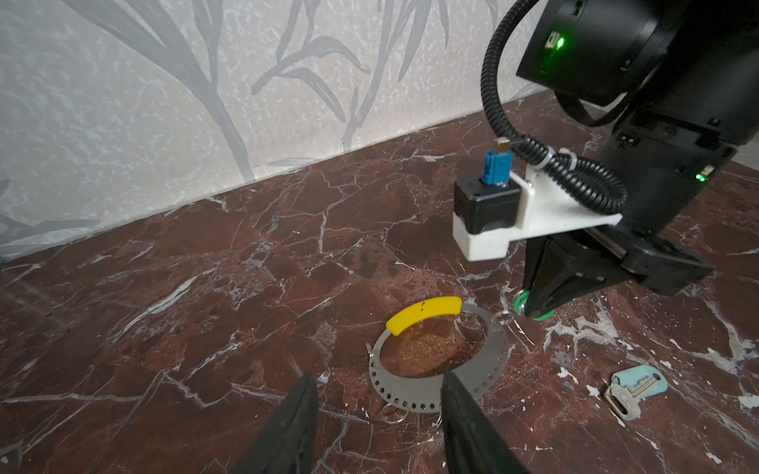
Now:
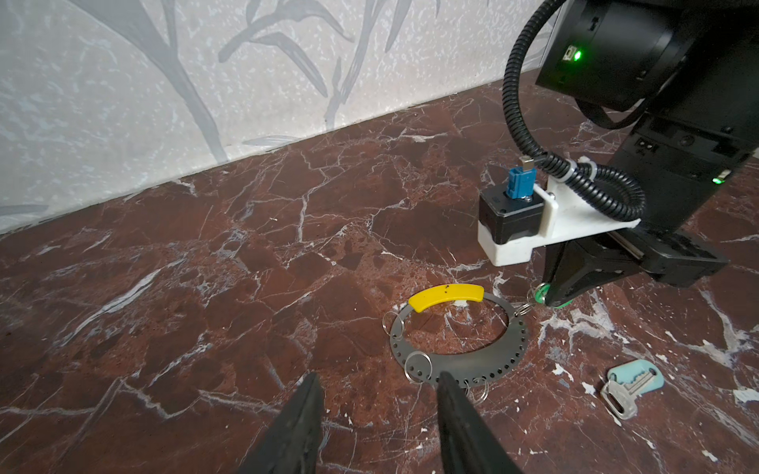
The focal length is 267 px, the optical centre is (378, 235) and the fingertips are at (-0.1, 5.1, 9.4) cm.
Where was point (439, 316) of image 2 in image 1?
[449, 321]
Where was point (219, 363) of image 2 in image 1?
[249, 360]
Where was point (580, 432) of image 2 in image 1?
[584, 431]
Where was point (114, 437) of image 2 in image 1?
[158, 422]
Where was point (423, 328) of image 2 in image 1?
[434, 332]
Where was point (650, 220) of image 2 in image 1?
[633, 219]
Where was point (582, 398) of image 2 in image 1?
[587, 400]
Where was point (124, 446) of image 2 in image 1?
[167, 430]
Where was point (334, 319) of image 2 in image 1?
[351, 322]
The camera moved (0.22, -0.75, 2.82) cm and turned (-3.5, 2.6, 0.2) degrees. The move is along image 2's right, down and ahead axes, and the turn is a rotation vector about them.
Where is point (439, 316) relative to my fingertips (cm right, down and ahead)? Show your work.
Same point in image 1: (449, 321)
Lens distortion: small
Corrected for the turn = (449, 321) rotated by (3.5, -2.6, -0.2) degrees = (435, 302)
Disparity in y = 302 - 316 = -14 px
Pixels from centre = 302 - 235 = 67 px
Depth = (focal length * move down - pixels from centre * move ahead) / disparity = (267 * (-0.75) - 67 * 2.82) / (-14) = (-200.25 - 188.94) / (-14) = -389.19 / (-14) = 27.8 cm
Right of the camera ≈ 6.4 cm
Down from the camera ≈ 7.8 cm
Offset = (right, down, depth) - fingertips = (6.4, 7.8, 27.8) - (-0.1, 5.1, 9.4) = (6.5, 2.7, 18.4) cm
Between the fingers? no
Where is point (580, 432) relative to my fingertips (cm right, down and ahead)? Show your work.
Same point in image 1: (584, 431)
Lens distortion: small
Corrected for the turn = (584, 431) rotated by (3.5, -2.6, -0.2) degrees = (558, 401)
Disparity in y = 401 - 432 = -31 px
Pixels from centre = 401 - 235 = 166 px
Depth = (focal length * move down - pixels from centre * move ahead) / disparity = (267 * (-0.75) - 166 * 2.82) / (-31) = (-200.25 - 468.12) / (-31) = -668.37 / (-31) = 21.6 cm
Right of the camera ≈ 16.4 cm
Down from the camera ≈ 15.0 cm
Offset = (right, down, depth) - fingertips = (16.4, 15.0, 21.6) - (-0.1, 5.1, 9.4) = (16.5, 9.9, 12.2) cm
Between the fingers? no
